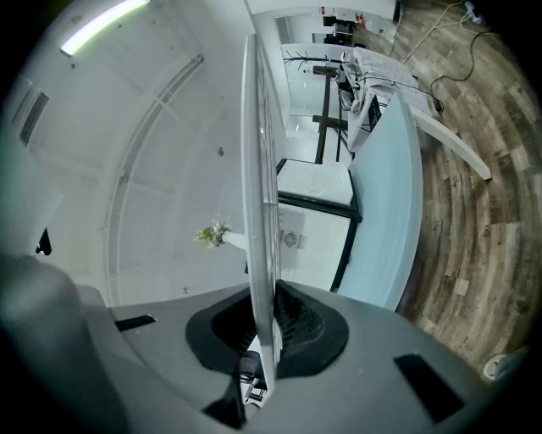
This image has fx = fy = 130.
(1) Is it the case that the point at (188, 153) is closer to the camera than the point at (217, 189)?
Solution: Yes
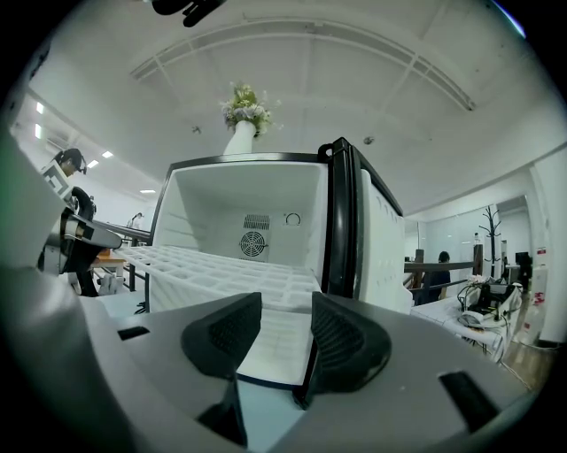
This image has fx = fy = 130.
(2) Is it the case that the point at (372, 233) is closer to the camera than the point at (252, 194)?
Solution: Yes
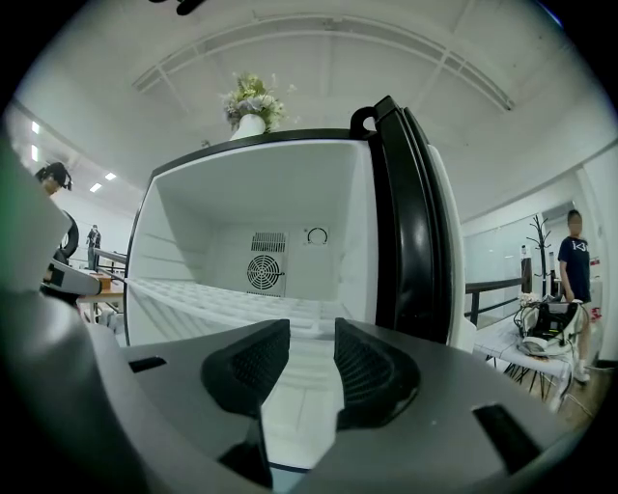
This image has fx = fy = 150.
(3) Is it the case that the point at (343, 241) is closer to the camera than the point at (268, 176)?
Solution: No
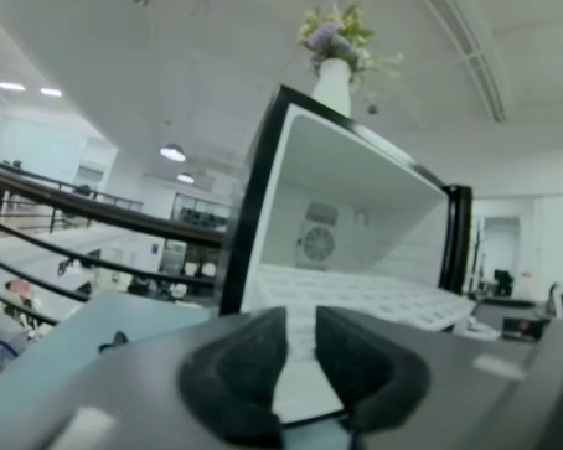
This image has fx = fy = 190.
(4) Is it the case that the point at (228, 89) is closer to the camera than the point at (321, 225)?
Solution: No
